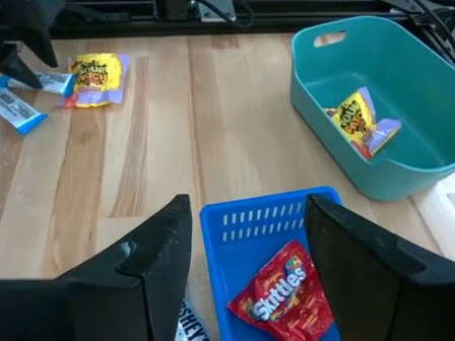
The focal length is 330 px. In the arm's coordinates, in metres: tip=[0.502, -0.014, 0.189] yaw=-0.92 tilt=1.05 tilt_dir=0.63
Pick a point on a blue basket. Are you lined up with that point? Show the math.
Blue basket: pixel (260, 219)
Going straight down, the gripper lands at: (230, 335)
Offset right in the image: about 0.024 m
Offset up in the image: about 0.081 m
Image right, in the arm's axes = (cos(yaw), sin(yaw)) = (cos(-0.92), sin(-0.92)) = (0.606, -0.796)
Image up, in the arm's axes = (-sin(yaw), cos(yaw)) = (0.796, 0.606)
Move = offset right * image right + offset up * image up = 0.024 * (0.606, -0.796) + 0.081 * (0.796, 0.606) = (0.079, 0.030) m
New position = tip + move = (0.502, -0.014) + (0.079, 0.030) = (0.581, 0.016) m
Distance to move = sqrt(0.079^2 + 0.030^2) = 0.085 m
Lined up (within 0.02 m)? 0.085 >= 0.02, so no
